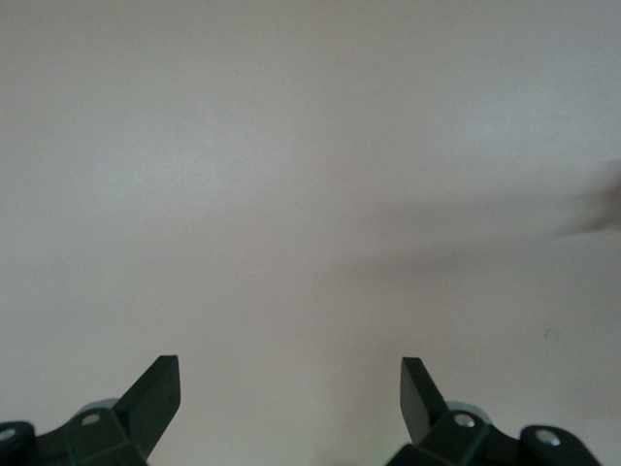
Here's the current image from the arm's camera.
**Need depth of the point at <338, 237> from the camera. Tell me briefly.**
Depth: 25.1 in.

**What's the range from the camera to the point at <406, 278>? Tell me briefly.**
25.4 in or so.

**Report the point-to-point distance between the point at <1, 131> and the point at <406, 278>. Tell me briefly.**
About 28.2 in apart.

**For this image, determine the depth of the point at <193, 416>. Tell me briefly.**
27.1 in or so.

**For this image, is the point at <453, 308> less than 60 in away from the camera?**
Yes.

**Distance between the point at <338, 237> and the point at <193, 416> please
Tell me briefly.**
Somewhere around 16.7 in.

